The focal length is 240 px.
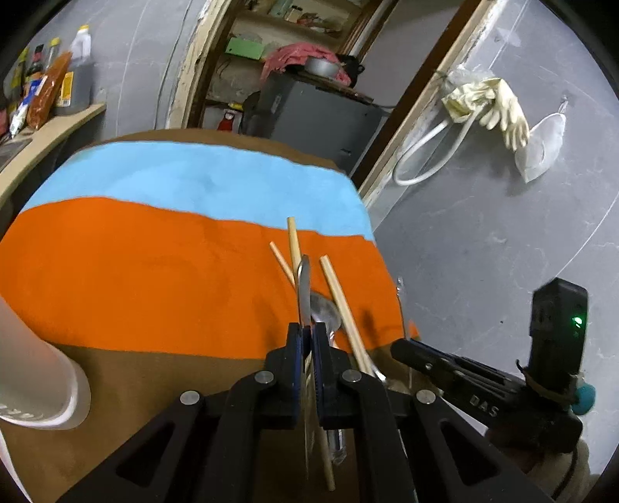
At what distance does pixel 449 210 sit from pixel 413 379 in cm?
66.3

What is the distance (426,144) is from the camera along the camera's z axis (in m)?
0.725

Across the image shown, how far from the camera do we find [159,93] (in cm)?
43.1

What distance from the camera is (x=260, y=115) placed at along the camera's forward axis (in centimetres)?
116.3

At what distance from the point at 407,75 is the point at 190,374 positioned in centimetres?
138.9

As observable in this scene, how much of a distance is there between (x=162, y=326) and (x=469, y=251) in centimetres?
76.5

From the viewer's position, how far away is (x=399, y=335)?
25.4 cm

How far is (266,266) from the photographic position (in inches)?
9.29

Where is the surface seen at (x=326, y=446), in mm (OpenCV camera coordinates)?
(13, 143, 133)

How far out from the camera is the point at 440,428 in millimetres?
47

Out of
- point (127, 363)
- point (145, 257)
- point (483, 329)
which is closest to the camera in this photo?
point (127, 363)

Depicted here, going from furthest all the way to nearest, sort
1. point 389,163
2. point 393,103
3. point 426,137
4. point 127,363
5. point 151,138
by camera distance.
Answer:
point 393,103
point 389,163
point 426,137
point 151,138
point 127,363

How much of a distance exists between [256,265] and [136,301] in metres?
0.118

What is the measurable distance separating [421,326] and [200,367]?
780 mm

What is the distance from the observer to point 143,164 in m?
0.239

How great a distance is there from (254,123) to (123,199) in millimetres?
1330

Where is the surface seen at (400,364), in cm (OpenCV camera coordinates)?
(9.7, 11.7, 22.1)

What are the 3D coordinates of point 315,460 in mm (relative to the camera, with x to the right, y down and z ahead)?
(5, 149, 124)

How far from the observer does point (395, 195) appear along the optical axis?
2.952 ft

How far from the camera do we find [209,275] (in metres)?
0.198

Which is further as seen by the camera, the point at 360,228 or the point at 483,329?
the point at 483,329

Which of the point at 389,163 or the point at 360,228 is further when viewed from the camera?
the point at 389,163

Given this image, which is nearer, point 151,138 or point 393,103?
point 151,138
